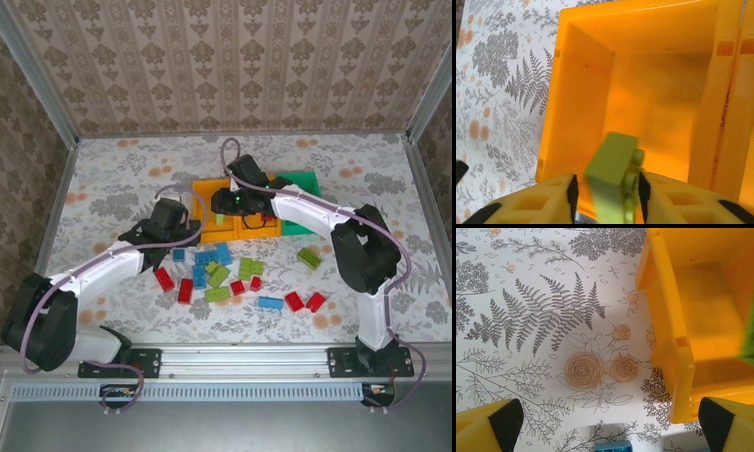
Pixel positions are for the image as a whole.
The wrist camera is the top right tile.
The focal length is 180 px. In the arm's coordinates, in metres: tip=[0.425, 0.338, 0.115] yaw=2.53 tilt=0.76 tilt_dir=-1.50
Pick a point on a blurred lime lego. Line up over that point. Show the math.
Blurred lime lego: pixel (614, 163)
Going straight down, the gripper lands at: (608, 181)
Gap right in the picture ≈ 0.007 m
Gap up in the picture ≈ 0.011 m
Picture right, in the arm's axes = (cos(yaw), sin(yaw)) = (cos(2.53), sin(2.53)) = (-0.819, 0.574)
Picture up, in the arm's axes = (-sin(yaw), cos(yaw)) = (-0.574, -0.819)
Move = gap right * picture right + gap up * picture up = 0.007 * (-0.819, 0.574) + 0.011 * (-0.574, -0.819) = (-0.012, -0.005) m
New position = tip + move = (0.425, 0.338) + (-0.012, -0.005) = (0.413, 0.333) m
Length of the move = sqrt((-0.012)^2 + (-0.005)^2) = 0.013 m
Lined up before moving (within 0.02 m)? 0.013 < 0.02, so yes
